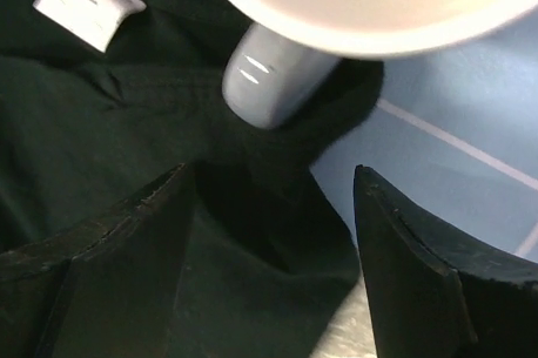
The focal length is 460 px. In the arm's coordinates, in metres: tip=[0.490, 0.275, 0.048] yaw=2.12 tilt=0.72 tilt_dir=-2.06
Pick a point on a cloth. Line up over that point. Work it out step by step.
Cloth: at (33, 128)
Spot straight below the gripper: (272, 177)
Gap right in the picture ≈ -0.121 m
Gap up in the picture ≈ 0.000 m
Picture right, in the arm's axes = (cos(yaw), sin(yaw)) = (cos(2.12), sin(2.12)) = (-0.522, 0.853)
Picture up, in the arm's axes = (-sin(yaw), cos(yaw)) = (-0.853, -0.522)
Move = gap right × picture right + gap up × picture up = -0.121 × (-0.522, 0.853) + 0.000 × (-0.853, -0.522) = (0.063, -0.103) m
New position = tip + move = (0.490, 0.275) + (0.063, -0.103) = (0.553, 0.172) m
Length of the move = √(0.063² + (-0.103)²) = 0.121 m
Lined up before the move (within 0.02 m)? 0.121 ≥ 0.02, so no
